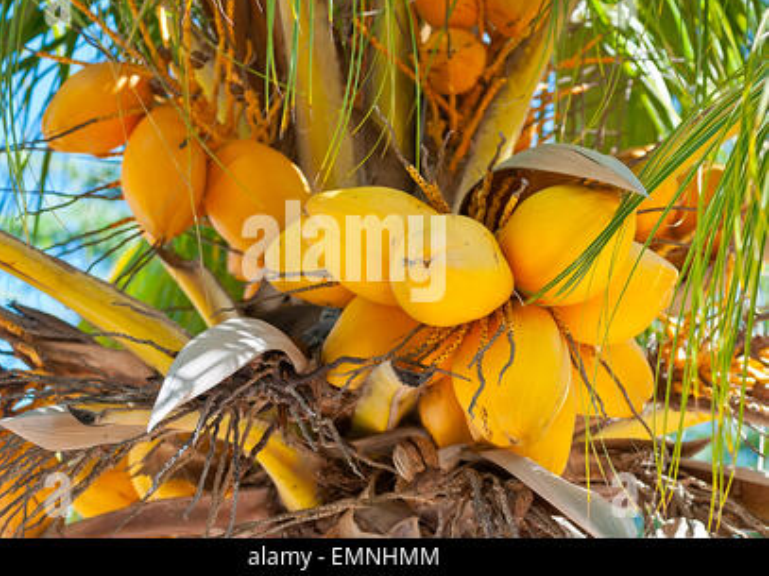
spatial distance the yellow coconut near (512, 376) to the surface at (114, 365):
0.78 metres.
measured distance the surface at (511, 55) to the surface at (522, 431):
0.83 metres.
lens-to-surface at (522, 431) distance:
2.27 metres.
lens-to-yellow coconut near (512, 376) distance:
2.23 metres.
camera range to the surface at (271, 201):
2.59 metres.
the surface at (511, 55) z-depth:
2.79 metres.
